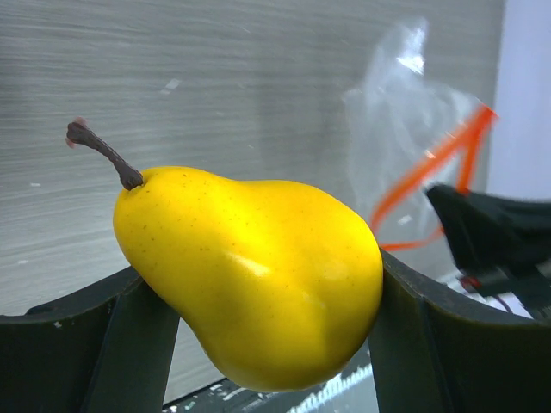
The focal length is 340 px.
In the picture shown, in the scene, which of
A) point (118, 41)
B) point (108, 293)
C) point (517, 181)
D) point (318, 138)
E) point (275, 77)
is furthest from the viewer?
point (517, 181)

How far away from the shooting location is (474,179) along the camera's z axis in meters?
0.714

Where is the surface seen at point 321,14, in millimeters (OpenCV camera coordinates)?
(60, -253, 437)

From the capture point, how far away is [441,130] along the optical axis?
618mm

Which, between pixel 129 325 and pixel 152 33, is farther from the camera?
pixel 152 33

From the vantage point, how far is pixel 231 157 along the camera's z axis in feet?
1.327

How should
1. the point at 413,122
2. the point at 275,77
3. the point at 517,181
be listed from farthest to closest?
the point at 517,181, the point at 413,122, the point at 275,77

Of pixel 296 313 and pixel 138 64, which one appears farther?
pixel 138 64

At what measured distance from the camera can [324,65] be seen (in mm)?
453

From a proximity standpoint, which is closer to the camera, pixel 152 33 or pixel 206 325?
pixel 206 325

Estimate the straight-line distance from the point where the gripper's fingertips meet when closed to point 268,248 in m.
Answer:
0.058

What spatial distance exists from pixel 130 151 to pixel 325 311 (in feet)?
1.019

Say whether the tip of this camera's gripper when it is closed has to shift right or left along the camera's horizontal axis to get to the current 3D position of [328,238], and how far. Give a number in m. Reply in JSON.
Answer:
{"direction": "right", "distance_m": 0.018}

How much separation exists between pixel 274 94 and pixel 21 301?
348 millimetres

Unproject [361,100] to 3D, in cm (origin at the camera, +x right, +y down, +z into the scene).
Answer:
(12.7, -16.0, 49.9)

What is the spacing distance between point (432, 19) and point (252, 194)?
0.608 metres

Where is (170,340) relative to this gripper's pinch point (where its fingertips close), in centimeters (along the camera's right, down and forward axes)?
(-3.6, 3.2, -2.6)

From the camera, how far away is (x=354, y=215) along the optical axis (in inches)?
4.39

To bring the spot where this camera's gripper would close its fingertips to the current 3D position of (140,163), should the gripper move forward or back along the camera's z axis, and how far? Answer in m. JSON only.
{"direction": "forward", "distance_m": 0.202}

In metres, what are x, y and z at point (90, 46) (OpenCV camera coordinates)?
(-0.172, -0.151, 0.310)

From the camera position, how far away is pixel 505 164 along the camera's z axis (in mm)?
737

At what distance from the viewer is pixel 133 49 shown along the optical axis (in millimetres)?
329

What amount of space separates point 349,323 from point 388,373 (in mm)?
24

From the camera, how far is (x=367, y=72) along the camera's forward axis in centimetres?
49.6

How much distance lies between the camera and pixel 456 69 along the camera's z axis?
61.0 cm

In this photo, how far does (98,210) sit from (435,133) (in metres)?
0.557

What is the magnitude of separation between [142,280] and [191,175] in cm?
3.4
